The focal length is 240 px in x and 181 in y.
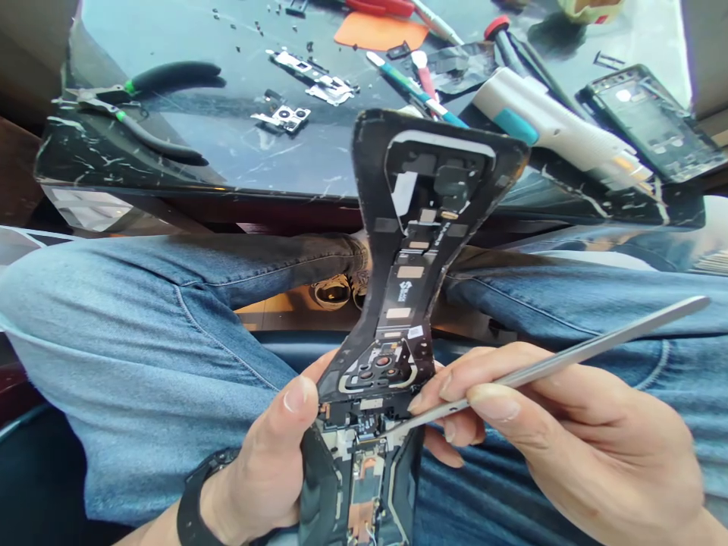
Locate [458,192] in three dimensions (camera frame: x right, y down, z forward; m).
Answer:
(0.030, -0.034, 0.082)

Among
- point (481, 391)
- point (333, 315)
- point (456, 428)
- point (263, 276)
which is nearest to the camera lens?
point (481, 391)

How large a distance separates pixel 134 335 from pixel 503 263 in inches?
16.96

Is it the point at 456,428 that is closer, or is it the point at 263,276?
the point at 456,428

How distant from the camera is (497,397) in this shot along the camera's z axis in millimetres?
107

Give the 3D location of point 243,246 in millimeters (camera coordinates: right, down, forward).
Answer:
(-158, -46, 289)

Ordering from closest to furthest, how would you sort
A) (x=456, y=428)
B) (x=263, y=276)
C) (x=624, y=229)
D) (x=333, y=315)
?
(x=456, y=428) → (x=263, y=276) → (x=624, y=229) → (x=333, y=315)

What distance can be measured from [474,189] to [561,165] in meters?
0.203

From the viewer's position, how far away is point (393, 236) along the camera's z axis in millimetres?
96

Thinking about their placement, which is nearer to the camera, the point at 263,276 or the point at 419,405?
the point at 419,405

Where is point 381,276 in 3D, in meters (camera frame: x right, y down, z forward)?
(0.007, 0.002, 0.103)

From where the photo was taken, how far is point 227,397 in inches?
7.43

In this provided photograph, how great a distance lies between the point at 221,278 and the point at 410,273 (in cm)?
23.3

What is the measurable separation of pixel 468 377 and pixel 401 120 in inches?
5.53

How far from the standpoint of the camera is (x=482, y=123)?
228mm

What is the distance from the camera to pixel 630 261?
1.313ft

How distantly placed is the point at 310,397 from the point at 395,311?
66mm

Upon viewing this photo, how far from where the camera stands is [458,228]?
10.6 cm

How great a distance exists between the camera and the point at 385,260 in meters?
0.099

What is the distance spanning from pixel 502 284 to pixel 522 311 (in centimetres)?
4.8

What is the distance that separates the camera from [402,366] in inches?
5.27

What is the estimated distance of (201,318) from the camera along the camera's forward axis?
0.728 feet
